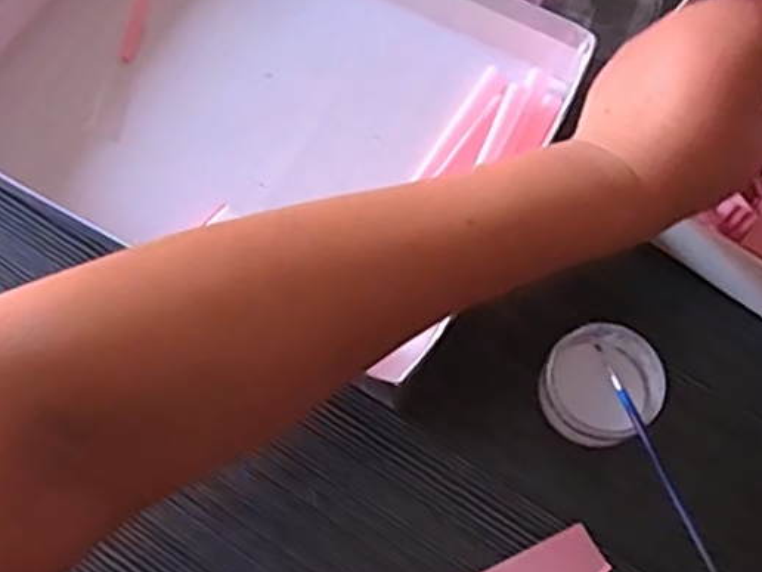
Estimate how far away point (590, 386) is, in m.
0.358
